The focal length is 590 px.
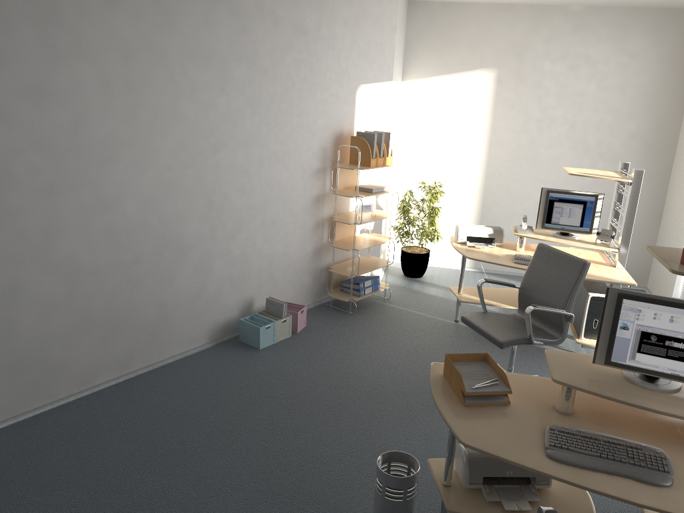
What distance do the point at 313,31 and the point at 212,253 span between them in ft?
6.71

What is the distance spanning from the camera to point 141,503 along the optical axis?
304cm

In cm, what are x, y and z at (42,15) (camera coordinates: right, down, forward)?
(-166, -134, 329)

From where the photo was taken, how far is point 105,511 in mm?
2973

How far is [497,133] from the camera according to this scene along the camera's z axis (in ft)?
21.9

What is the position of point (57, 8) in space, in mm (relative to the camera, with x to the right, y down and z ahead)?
(-1605, -1402, 3346)

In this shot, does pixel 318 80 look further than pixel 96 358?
Yes

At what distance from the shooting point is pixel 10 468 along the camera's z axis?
3246 mm

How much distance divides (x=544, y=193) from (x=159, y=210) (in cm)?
325

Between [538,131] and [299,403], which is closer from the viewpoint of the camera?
[299,403]

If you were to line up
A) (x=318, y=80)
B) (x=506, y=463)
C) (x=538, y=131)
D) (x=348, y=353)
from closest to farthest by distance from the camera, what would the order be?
(x=506, y=463), (x=348, y=353), (x=318, y=80), (x=538, y=131)

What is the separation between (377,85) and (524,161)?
202 cm

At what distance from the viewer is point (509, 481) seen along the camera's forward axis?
9.46ft

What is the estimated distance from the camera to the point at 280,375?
4416 millimetres

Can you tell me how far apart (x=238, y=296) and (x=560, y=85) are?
4.16m

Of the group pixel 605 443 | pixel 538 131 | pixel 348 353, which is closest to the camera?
pixel 605 443

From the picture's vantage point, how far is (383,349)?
4.94 metres

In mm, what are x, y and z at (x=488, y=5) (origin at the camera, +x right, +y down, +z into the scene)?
(1571, -2694, 6345)

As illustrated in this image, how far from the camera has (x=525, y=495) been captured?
2806 mm

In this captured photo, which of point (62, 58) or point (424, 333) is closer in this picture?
point (62, 58)

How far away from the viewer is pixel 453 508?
2716 mm

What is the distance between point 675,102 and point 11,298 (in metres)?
6.38

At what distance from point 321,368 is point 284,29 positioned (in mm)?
2683
